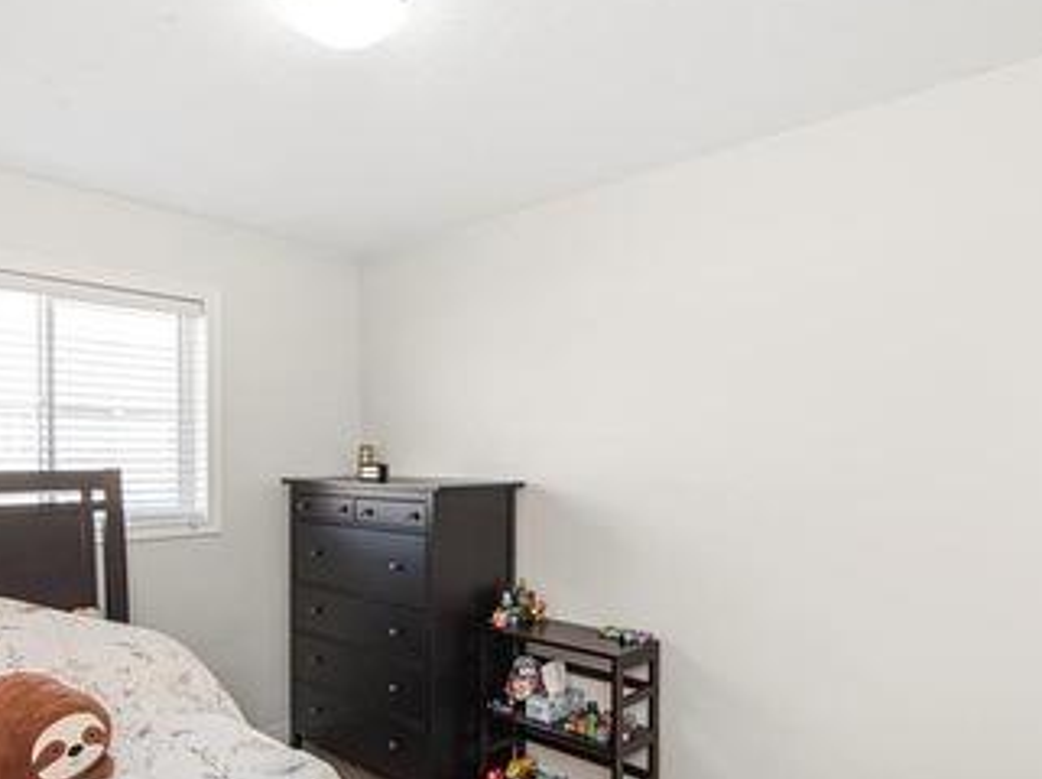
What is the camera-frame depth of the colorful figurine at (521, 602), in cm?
275.2
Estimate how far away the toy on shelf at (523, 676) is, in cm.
265.8
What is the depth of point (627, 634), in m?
2.503
